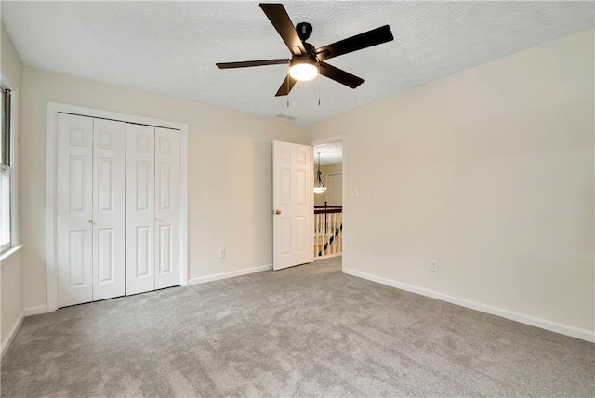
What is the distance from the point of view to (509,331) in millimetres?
2271

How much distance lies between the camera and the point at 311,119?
444 centimetres

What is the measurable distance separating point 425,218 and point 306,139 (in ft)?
8.10

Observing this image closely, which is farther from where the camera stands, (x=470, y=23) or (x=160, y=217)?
(x=160, y=217)

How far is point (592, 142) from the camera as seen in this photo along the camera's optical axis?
2121 millimetres

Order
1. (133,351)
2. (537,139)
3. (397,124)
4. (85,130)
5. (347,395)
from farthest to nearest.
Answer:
1. (397,124)
2. (85,130)
3. (537,139)
4. (133,351)
5. (347,395)

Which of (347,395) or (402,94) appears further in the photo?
(402,94)

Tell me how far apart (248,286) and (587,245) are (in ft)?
10.7

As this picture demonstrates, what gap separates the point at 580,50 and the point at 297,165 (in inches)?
130

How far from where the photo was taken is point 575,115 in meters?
2.20

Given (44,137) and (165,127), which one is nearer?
(44,137)

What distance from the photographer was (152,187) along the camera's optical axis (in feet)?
10.8

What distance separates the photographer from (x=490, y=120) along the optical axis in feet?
8.63

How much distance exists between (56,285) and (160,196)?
4.31 feet

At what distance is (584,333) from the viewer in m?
2.14

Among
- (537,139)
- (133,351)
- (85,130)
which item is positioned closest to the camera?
(133,351)

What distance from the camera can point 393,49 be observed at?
2.35m

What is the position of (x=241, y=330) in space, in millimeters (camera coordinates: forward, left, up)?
(2309, 479, -1121)

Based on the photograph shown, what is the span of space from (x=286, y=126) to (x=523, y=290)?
3.67 meters

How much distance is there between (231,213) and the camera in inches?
154

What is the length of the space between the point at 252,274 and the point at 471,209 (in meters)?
2.91

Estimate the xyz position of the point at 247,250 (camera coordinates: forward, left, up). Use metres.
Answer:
(4.06, 0.75, -0.77)

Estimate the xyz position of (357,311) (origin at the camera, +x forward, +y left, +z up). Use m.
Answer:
(2.70, -0.60, -1.12)
